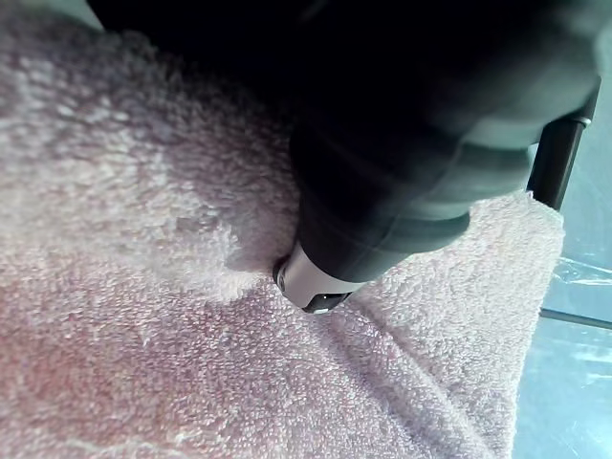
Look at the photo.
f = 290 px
[request] depth of the cloth at (190, 316)
(Unit: m)
[reply] 0.111 metres
[request] From this vantage point, how far off is the spot at pixel (128, 274)? (Unit: m)
[reply] 0.106 metres
[request] how far away is the spot at pixel (511, 162) from the camera in this shot
(Unit: m)
[reply] 0.060 metres
[request] Tell me the distance from the viewpoint to the spot at pixel (113, 251). (Unit: m)
[reply] 0.102 metres
[request] Tell me: the spot at pixel (531, 40) or the spot at pixel (272, 230), which is nearer the camera?
[reply] The spot at pixel (531, 40)
